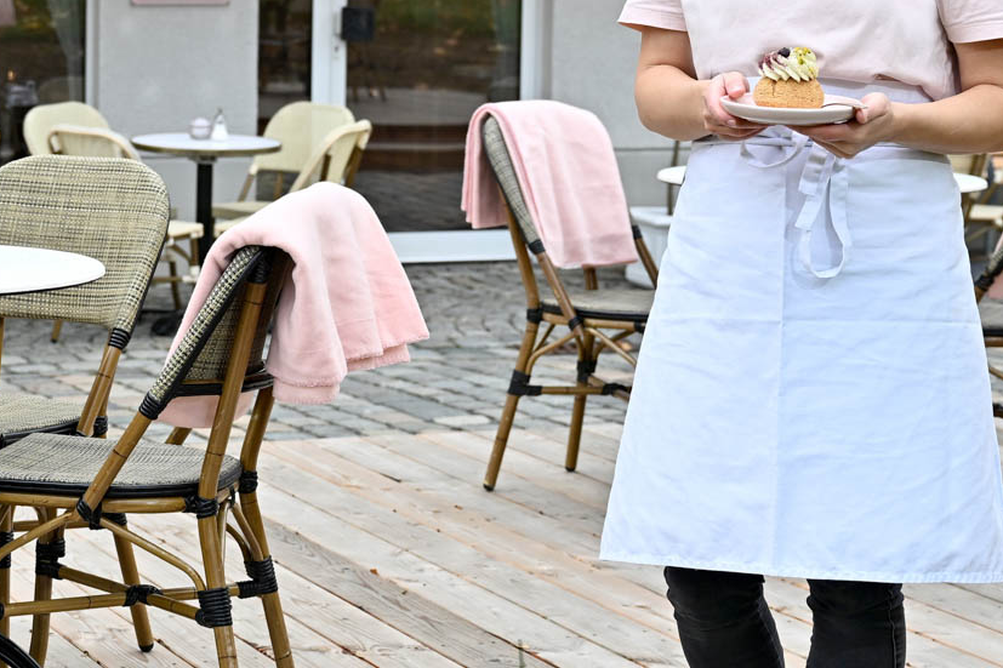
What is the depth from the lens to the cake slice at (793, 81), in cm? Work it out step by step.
Edge pixels: (752, 92), (823, 92)
True span across the view ≈ 8.8 cm
Apparent span = 823 - 752 = 71 px
Focal length ≈ 2530 px
Distance from the camera = focal length * true span / apparent span = 2530 * 8.8 / 71 = 313.6 cm
